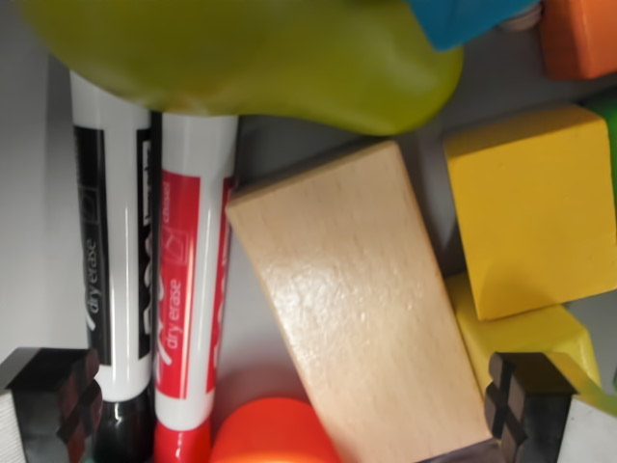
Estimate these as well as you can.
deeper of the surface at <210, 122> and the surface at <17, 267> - the surface at <17, 267>
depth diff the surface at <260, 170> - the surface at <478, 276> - 2.3cm
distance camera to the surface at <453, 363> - 13.0cm
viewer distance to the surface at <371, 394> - 13.4cm
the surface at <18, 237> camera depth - 14.1cm
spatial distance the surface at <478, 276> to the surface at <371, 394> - 4.5cm
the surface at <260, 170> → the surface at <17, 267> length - 7.7cm
